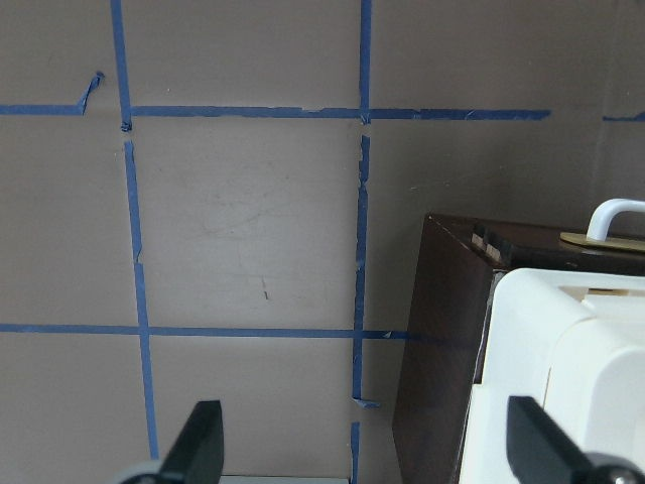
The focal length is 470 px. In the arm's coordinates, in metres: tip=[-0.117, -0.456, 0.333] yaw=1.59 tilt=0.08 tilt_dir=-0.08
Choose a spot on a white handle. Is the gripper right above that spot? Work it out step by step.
White handle: pixel (612, 207)
Where the gripper would land: (341, 236)
Offset right in the picture ≈ 0.195 m
Offset up in the picture ≈ 0.043 m
Picture right, in the arm's axes = (cos(yaw), sin(yaw)) = (cos(1.59), sin(1.59)) = (-0.019, 1.000)
Picture up, in the arm's axes = (-sin(yaw), cos(yaw)) = (-1.000, -0.019)
Move = offset right × picture right + offset up × picture up = 0.195 × (-0.019, 1.000) + 0.043 × (-1.000, -0.019) = (-0.047, 0.194) m
New position = tip + move = (-0.117, -0.456) + (-0.047, 0.194) = (-0.164, -0.262) m
Distance to move = √((-0.047)² + 0.194²) = 0.200 m
Lined up (within 0.02 m)? 0.200 ≥ 0.02, so no
